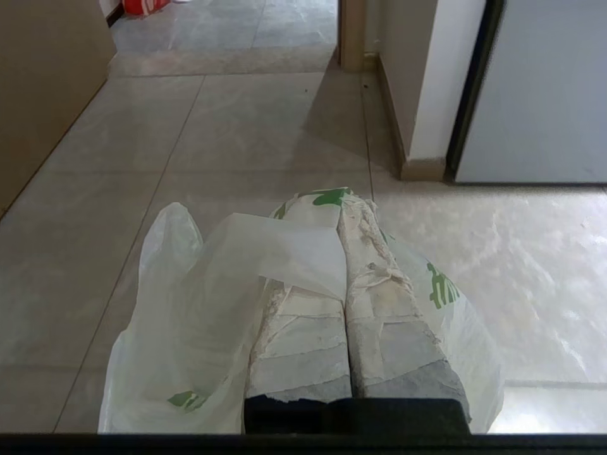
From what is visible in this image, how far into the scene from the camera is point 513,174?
1080 mm

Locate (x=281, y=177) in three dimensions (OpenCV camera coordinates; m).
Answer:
(-0.064, -0.142, 1.180)

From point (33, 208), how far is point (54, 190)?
8.1 centimetres

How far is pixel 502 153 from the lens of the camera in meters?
1.03

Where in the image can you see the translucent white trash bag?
[193,316]

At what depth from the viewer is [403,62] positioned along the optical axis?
3.767 ft

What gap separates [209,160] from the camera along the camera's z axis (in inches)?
49.29

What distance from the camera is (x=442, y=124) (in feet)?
3.38

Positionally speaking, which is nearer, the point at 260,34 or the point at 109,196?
the point at 109,196

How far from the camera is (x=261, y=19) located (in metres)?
2.02

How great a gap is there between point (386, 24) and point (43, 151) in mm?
1198

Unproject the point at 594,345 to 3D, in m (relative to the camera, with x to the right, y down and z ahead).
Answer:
(0.566, 0.229, 0.802)

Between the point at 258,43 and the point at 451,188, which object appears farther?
the point at 258,43

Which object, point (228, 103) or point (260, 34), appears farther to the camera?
point (260, 34)

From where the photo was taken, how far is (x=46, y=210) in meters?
1.12

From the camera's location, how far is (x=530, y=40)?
83.2cm

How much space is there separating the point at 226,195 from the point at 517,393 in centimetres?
81.7

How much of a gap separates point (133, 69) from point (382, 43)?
102.2 cm
